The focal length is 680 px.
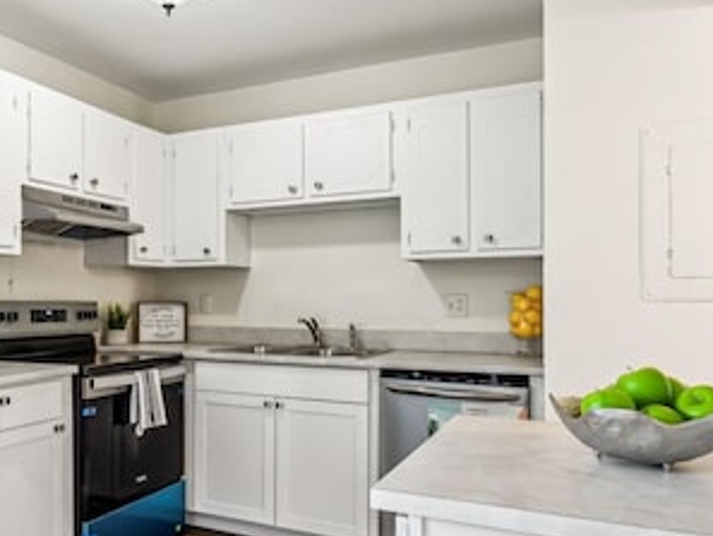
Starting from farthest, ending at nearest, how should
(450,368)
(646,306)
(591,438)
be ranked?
(450,368)
(646,306)
(591,438)

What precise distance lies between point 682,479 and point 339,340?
284 centimetres

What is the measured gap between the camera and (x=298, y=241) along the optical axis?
402 centimetres

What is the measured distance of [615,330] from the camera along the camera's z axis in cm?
255

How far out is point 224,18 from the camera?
3160 mm

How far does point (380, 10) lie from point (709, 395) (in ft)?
8.05

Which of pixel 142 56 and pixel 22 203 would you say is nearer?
pixel 22 203

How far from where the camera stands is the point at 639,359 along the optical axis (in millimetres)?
2514

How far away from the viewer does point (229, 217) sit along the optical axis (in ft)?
12.6

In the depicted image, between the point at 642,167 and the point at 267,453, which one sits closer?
the point at 642,167

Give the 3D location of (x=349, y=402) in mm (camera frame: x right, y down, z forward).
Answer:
(-53, 627, 3169)

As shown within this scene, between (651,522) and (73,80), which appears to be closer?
(651,522)

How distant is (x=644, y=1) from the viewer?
2.60 meters

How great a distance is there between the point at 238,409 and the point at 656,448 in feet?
8.09

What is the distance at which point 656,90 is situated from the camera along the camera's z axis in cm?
256

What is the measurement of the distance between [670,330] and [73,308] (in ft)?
9.00

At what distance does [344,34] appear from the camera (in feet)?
11.3

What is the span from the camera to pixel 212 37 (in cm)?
338

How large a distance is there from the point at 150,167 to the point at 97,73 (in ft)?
2.08

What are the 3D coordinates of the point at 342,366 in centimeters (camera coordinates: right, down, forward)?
(-9, 46, 318)

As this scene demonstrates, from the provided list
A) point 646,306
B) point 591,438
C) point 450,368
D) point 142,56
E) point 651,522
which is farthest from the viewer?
point 142,56

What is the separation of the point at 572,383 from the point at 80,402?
190 centimetres

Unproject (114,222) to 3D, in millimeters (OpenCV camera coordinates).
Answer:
(-1241, -232, 3319)
